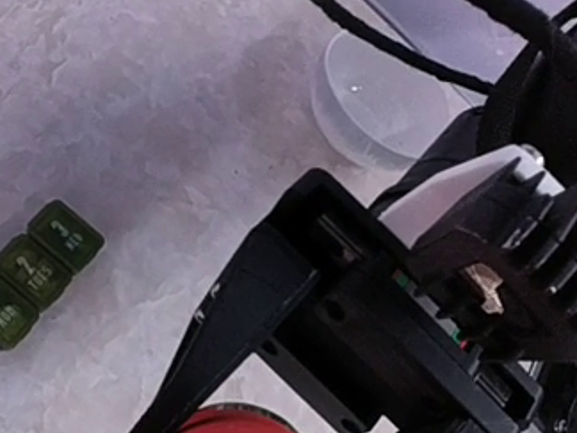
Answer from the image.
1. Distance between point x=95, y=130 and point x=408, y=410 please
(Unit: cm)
About 30.5 cm
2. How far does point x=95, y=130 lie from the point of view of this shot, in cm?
About 40.7 cm
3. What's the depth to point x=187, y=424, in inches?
About 5.9 in
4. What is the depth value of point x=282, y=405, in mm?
About 391 mm
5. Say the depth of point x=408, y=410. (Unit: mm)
About 177 mm
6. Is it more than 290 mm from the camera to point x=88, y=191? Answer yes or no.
Yes
